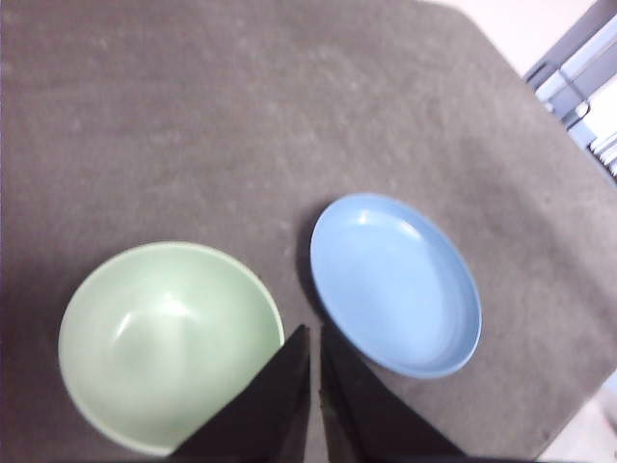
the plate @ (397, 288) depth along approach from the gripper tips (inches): 12.0
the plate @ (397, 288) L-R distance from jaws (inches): 3.3 to the right
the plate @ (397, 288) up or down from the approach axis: down
